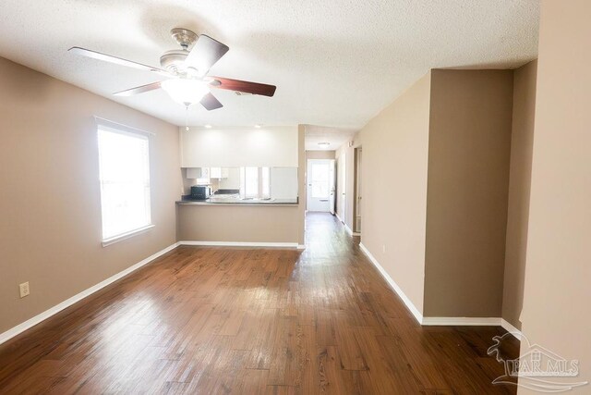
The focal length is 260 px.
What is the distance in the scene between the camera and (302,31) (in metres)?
1.78

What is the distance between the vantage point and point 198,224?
527 centimetres

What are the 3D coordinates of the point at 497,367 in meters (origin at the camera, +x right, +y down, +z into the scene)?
(1.53, 1.29, 1.94)

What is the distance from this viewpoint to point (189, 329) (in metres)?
2.38

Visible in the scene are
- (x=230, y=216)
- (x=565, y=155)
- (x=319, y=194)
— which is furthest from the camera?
(x=319, y=194)

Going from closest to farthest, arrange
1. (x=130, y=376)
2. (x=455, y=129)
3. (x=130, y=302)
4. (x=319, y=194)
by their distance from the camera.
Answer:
(x=130, y=376), (x=455, y=129), (x=130, y=302), (x=319, y=194)

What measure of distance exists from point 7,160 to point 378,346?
3.57 meters

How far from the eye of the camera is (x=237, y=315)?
262 cm

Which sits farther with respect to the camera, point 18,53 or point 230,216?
point 230,216

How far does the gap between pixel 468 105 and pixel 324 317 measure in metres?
2.44

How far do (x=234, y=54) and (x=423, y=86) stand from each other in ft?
5.90

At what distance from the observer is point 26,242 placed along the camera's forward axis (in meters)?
2.38

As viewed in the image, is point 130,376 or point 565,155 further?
point 130,376

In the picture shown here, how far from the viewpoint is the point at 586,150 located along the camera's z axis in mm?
782

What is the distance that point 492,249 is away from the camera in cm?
242

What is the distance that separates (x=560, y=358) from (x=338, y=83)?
261 centimetres

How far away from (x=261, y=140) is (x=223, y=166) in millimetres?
981

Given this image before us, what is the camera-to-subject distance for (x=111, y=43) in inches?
77.5

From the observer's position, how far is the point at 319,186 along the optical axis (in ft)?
34.2

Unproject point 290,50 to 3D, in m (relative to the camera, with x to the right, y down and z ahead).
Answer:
(-0.04, -1.17, 2.04)

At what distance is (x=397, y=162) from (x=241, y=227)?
3296 millimetres

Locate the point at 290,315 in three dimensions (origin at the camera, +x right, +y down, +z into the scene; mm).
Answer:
(-52, 1211, 2629)

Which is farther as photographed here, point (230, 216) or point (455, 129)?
point (230, 216)
